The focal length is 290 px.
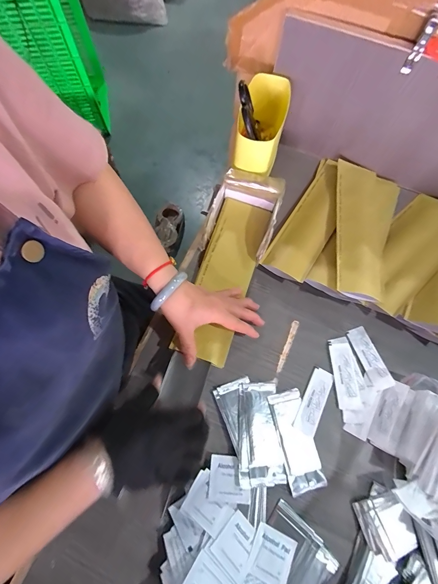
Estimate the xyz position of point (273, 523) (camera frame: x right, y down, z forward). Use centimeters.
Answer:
(6.7, 28.6, 35.1)

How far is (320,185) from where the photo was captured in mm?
529

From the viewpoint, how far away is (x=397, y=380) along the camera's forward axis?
1.381 ft

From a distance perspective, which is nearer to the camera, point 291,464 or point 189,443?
point 189,443

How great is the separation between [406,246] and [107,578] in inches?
24.39

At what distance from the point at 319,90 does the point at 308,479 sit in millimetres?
584

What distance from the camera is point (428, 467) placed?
1.163 feet

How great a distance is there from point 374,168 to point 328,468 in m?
0.52

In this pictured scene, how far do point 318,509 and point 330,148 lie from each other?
584 millimetres

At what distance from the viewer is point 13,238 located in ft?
0.62

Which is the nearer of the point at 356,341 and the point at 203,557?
the point at 203,557

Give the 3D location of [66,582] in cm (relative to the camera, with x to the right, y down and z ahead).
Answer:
(-17.6, 33.5, 32.9)

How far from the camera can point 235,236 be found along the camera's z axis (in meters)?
0.48

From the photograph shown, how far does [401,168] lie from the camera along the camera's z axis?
52.0cm

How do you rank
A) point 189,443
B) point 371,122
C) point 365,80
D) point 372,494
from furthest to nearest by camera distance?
point 371,122 > point 365,80 > point 372,494 > point 189,443

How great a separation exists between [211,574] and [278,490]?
0.380ft

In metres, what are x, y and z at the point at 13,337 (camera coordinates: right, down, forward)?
(-0.141, 0.031, 0.196)

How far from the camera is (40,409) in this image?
0.738ft

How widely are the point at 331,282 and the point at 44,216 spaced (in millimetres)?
372

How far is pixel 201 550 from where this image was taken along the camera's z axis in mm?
325

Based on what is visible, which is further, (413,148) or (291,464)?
(413,148)

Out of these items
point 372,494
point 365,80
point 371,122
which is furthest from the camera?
point 371,122

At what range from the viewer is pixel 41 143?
0.24 m
